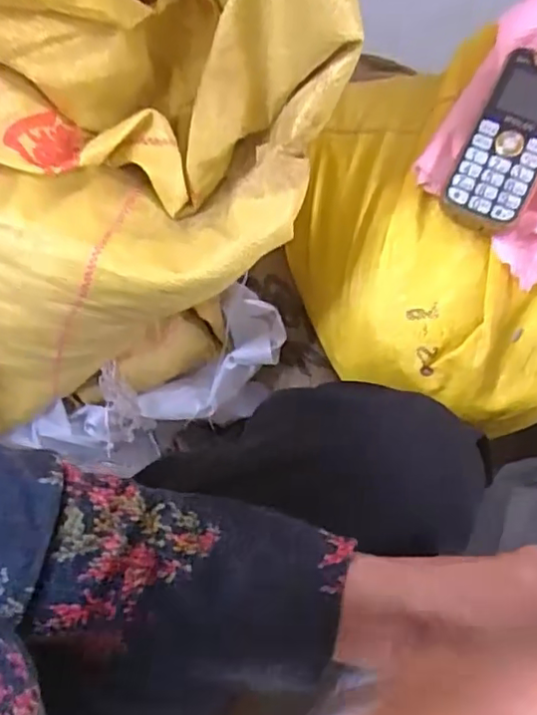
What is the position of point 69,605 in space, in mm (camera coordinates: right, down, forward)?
(-100, 126, 280)

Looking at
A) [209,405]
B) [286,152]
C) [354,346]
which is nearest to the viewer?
[286,152]

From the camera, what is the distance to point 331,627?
0.865 ft

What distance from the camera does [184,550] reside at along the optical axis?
282 millimetres

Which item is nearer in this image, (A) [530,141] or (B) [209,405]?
(A) [530,141]

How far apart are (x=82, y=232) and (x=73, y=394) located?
0.184 meters

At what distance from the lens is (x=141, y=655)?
0.956 feet

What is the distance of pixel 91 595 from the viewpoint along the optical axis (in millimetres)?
281

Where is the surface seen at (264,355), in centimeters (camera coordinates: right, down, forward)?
(-0.1, 0.4, 51.0)

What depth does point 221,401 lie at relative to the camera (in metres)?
0.550

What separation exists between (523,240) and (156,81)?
0.284m

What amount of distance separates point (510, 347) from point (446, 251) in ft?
0.275

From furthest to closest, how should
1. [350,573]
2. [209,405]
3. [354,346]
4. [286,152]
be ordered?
[209,405]
[354,346]
[286,152]
[350,573]

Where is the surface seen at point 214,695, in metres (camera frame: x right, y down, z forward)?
(-0.037, 0.226, 0.351)

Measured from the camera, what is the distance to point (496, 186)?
42.5cm

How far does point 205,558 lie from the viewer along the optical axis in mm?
279

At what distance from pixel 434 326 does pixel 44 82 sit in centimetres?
28.3

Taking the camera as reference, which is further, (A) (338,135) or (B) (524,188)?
(A) (338,135)

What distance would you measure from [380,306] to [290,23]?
174 millimetres

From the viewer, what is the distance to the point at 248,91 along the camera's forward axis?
1.388ft

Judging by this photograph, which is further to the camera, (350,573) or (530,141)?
(530,141)

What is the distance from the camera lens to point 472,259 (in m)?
0.433

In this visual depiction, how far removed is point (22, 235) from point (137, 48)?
14.4 centimetres
